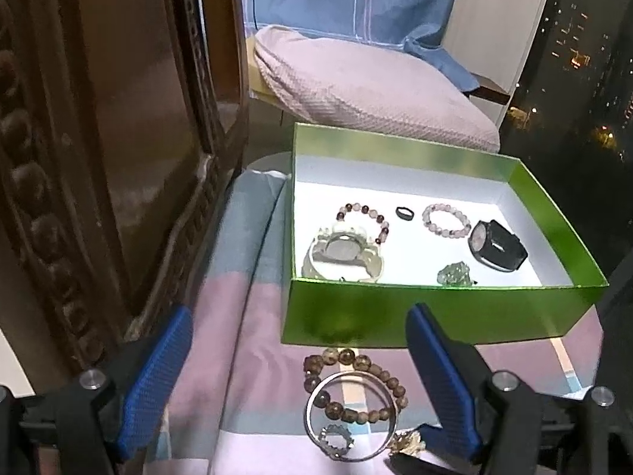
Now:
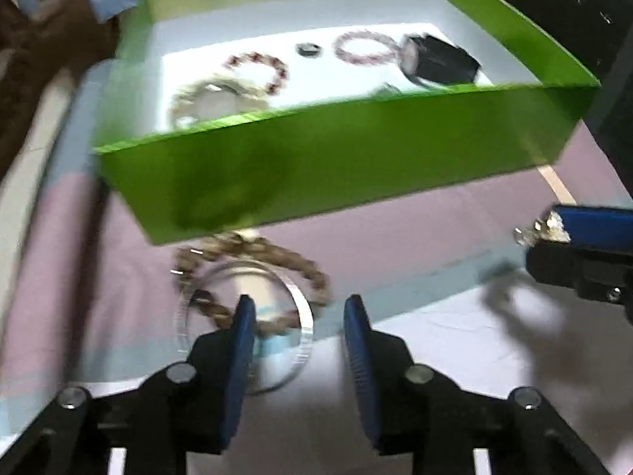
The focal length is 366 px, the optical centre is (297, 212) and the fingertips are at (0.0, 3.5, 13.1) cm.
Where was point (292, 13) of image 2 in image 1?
[396, 176]
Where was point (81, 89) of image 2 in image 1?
[231, 192]
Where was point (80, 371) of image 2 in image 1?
[223, 421]
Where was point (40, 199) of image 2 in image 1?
[205, 283]
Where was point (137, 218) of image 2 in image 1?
[282, 324]
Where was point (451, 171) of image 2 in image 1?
[490, 335]
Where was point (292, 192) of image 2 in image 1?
[388, 331]
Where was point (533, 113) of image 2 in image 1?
[555, 304]
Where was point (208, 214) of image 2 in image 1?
[331, 332]
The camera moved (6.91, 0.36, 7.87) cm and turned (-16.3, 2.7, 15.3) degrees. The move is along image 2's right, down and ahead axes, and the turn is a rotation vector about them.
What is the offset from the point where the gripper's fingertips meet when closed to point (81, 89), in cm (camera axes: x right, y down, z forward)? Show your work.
Same point in image 1: (231, 192)
Lens distortion: too large to triangulate
Depth ≈ 21.8 cm
Right of the camera ≈ -15.5 cm
Down from the camera ≈ -8.8 cm
From the fingertips = (right, down, depth) - fingertips = (-15.5, -8.8, 21.8) - (0.0, 3.5, 13.1) = (-15.5, -12.3, 8.7) cm
Between the fingers? no
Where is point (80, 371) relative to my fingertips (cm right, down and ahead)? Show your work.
Same point in image 1: (223, 421)
Lens distortion: too large to triangulate
Depth ≈ 13.4 cm
Right of the camera ≈ -9.9 cm
Down from the camera ≈ 7.2 cm
From the fingertips = (right, down, depth) - fingertips = (-9.9, 7.2, 13.4) - (0.0, 3.5, 13.1) = (-9.9, 3.7, 0.3) cm
Between the fingers? no
